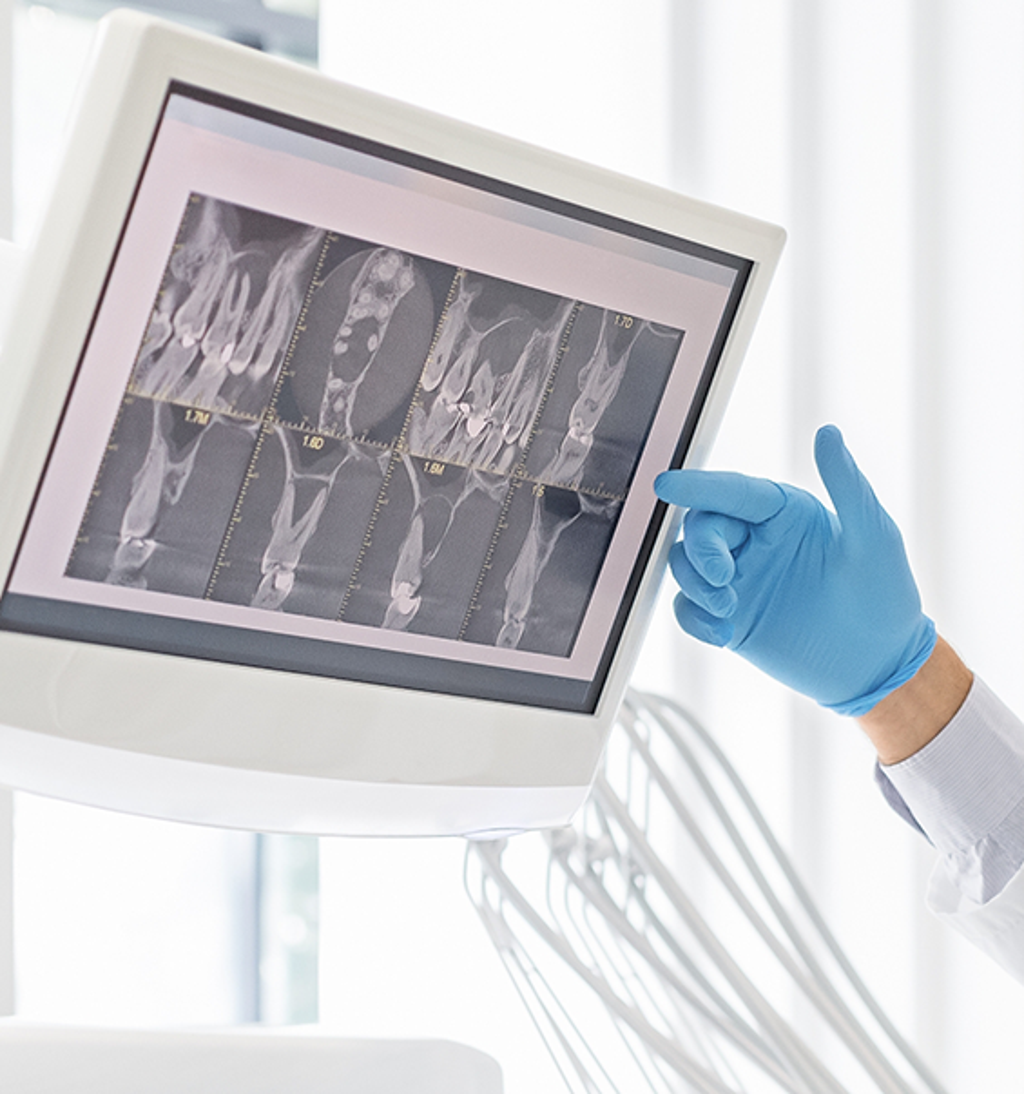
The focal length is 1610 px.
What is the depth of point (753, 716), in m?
1.170
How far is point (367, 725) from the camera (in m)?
0.728
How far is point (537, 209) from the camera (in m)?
0.705
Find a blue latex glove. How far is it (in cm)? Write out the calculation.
Pixel: (800, 578)
Edge pixels: (666, 473), (912, 672)
Span in the image = sqrt((912 - 666)^2 + (672 - 473)^2) = 316 px
Actual span ≈ 17.5 cm
Depth = focal length * actual span / span in the image = 1610 * 17.5 / 316 = 89.2 cm
